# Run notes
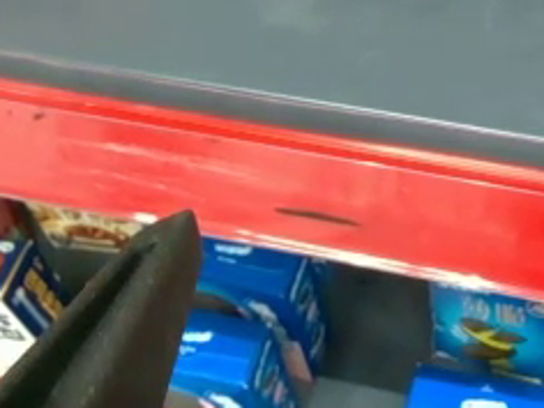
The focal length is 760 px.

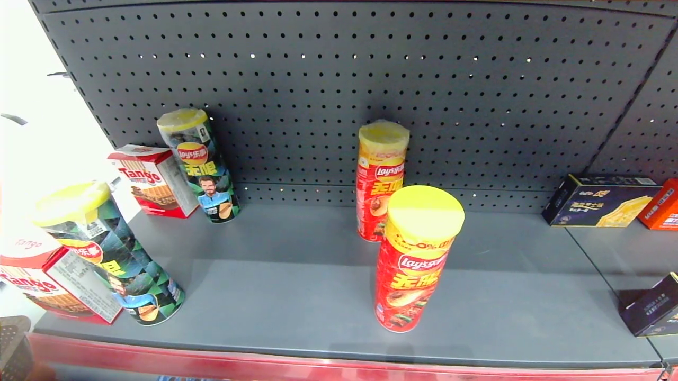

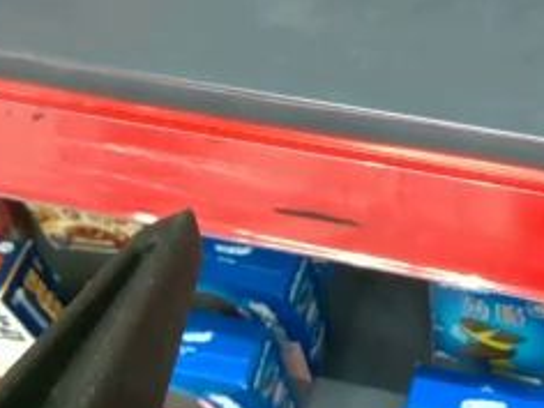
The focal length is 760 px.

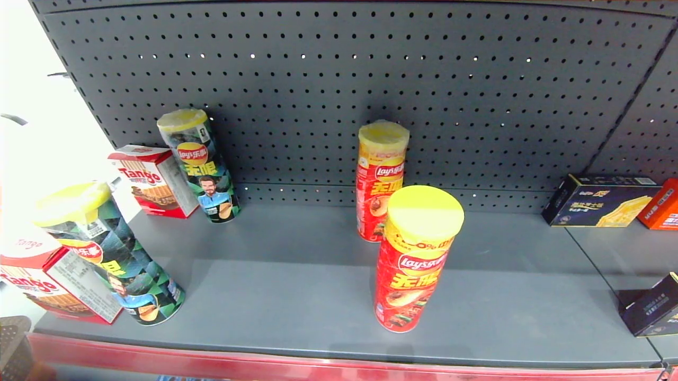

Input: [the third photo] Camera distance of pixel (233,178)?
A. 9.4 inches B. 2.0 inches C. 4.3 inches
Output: A. 9.4 inches
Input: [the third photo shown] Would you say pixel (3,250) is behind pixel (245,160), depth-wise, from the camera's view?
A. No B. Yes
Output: B. Yes
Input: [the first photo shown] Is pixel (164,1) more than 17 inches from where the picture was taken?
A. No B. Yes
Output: A. No
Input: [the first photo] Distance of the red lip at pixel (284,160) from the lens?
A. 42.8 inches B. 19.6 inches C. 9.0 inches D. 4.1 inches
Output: C. 9.0 inches
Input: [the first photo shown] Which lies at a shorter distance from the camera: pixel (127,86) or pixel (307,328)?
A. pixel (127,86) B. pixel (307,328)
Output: A. pixel (127,86)
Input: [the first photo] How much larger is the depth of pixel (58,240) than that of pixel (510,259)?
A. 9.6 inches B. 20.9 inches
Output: B. 20.9 inches
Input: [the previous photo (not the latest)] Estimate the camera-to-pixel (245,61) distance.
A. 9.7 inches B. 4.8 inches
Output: A. 9.7 inches
